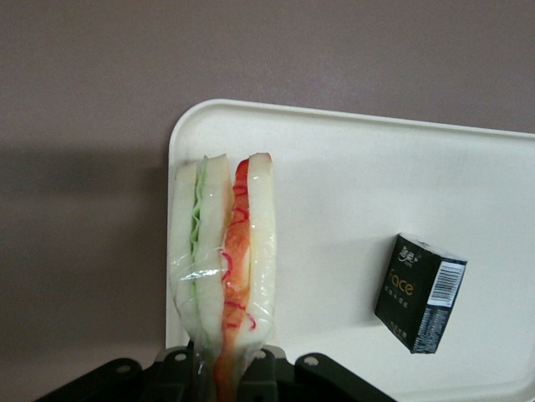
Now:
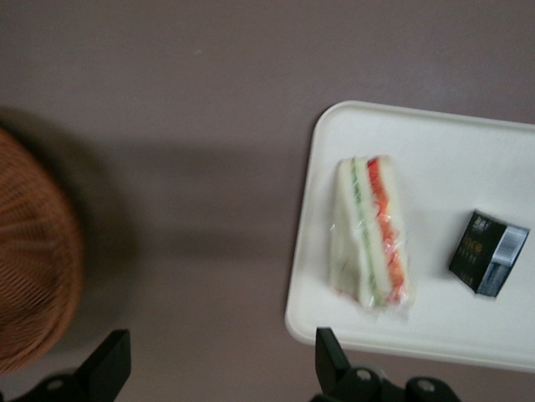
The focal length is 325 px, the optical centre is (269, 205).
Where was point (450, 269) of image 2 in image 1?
[376, 314]
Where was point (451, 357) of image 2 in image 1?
out of view
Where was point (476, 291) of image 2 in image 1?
[411, 350]
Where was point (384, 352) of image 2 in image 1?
out of view
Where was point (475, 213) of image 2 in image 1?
[398, 240]
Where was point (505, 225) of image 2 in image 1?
[438, 260]
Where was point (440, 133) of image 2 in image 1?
[347, 140]
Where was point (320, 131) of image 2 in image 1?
[181, 144]
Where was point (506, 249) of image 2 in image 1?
[442, 291]
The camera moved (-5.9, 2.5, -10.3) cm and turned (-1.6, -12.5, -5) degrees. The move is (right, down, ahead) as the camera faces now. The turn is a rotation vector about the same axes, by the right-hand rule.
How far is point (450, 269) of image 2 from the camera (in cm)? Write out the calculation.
In image 1: (376, 314)
Lens distortion: small
Without the rotation = (376, 314) rotated by (1.6, 12.5, 5) degrees = (449, 327)
Parallax in y = 327 − 269 = 58 px
Pixels from centre = 327 − 205 = 122 px
Depth = (focal length × move down − pixels from centre × move ahead) / parallax = (325 × 2.5 − 122 × (-10.3)) / 58 = (812.5 − (-1256.6)) / 58 = 2069.1 / 58 = 35.7 cm
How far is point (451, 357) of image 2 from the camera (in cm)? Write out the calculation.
In image 1: out of view, so can't triangulate
Estimated depth ≈ 38.3 cm
